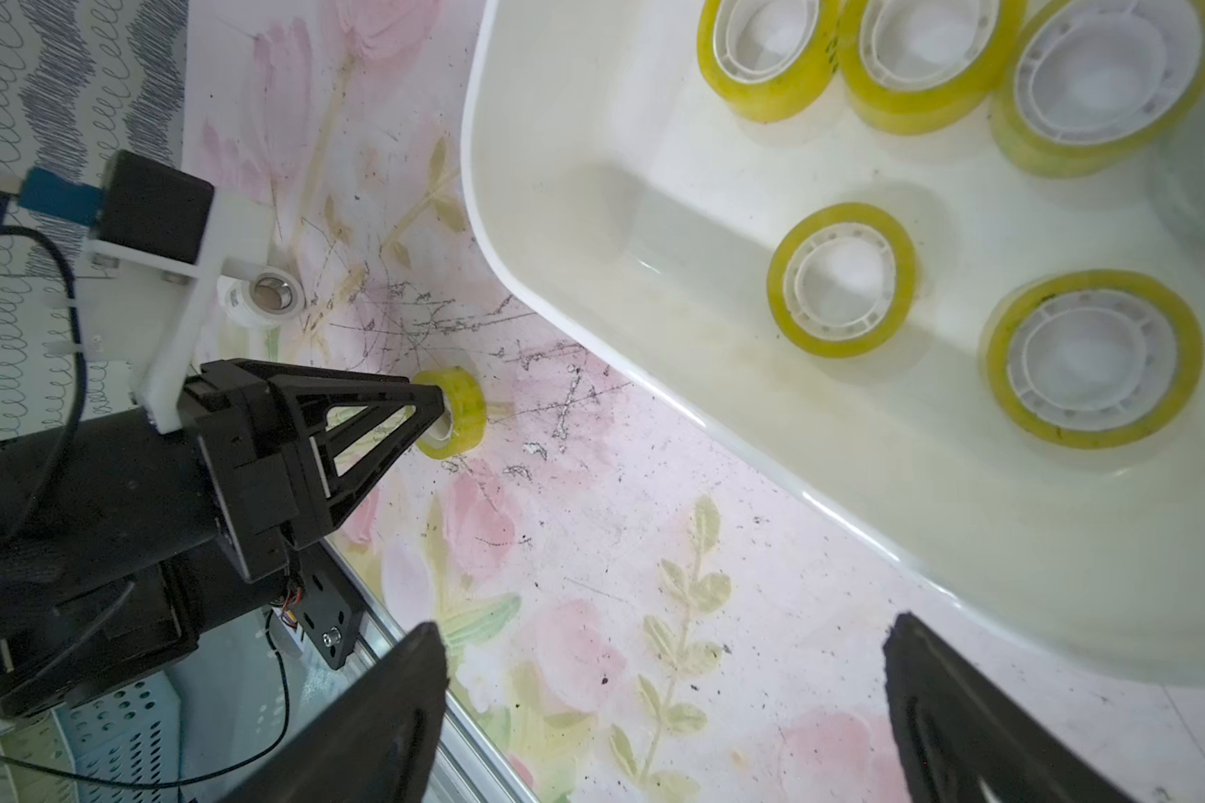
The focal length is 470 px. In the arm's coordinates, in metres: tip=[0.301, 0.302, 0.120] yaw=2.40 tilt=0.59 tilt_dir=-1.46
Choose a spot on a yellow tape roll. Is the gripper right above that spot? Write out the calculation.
Yellow tape roll: at (771, 11)
Going straight down, the gripper lands at: (782, 488)
Offset right in the picture ~ -0.006 m
Offset up in the picture ~ 0.168 m
Picture right, in the arm's axes = (cos(yaw), sin(yaw)) = (cos(2.40), sin(2.40)) = (-0.737, 0.675)
Picture up, in the arm's axes = (-sin(yaw), cos(yaw)) = (-0.675, -0.737)
Move = offset right * picture right + offset up * picture up = -0.006 * (-0.737, 0.675) + 0.168 * (-0.675, -0.737) = (-0.109, -0.128) m
Goal = tip + move = (0.301, 0.302) + (-0.109, -0.128) = (0.192, 0.174) m
Distance to move = sqrt((-0.109)**2 + (-0.128)**2) = 0.168 m
Lined up (within 0.02 m)? 0.168 >= 0.02, so no
